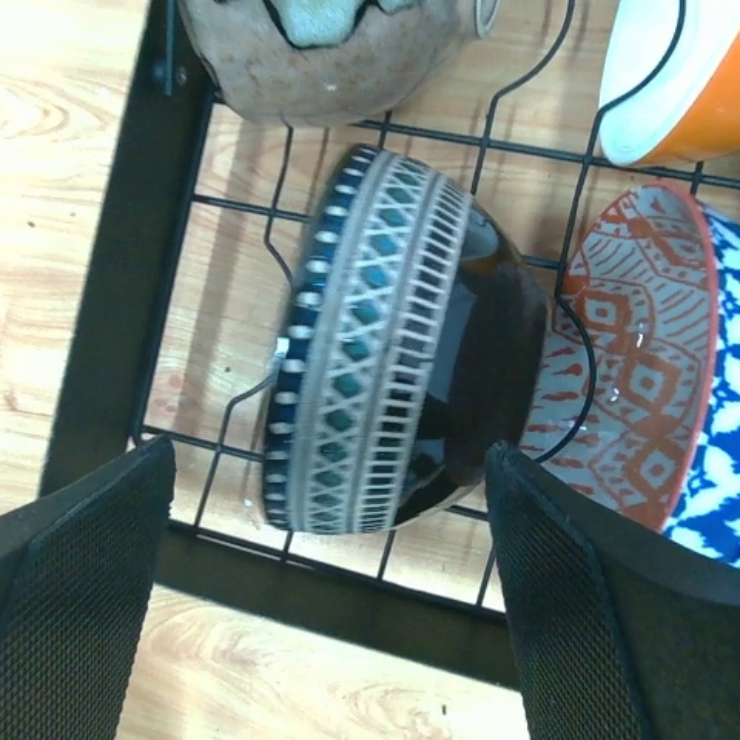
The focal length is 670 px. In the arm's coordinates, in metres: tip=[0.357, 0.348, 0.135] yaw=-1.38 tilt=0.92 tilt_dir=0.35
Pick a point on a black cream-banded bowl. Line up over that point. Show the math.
Black cream-banded bowl: at (407, 358)
Where the gripper would land: (330, 452)
Error right in the image ≈ 0.018 m
Error up in the image ≈ 0.021 m
Image right, in the arm's axes = (cos(yaw), sin(yaw)) = (cos(-1.38), sin(-1.38)) = (0.190, -0.982)
Image up, in the arm's axes = (-sin(yaw), cos(yaw)) = (0.982, 0.190)
Move = error right * image right + error up * image up = 0.018 * (0.190, -0.982) + 0.021 * (0.982, 0.190) = (0.024, -0.014) m
Goal = tip + move = (0.357, 0.348) + (0.024, -0.014) = (0.381, 0.334) m
Distance to move = sqrt(0.024^2 + (-0.014)^2) = 0.028 m
Lined up before the move (within 0.02 m)? 0.028 >= 0.02, so no
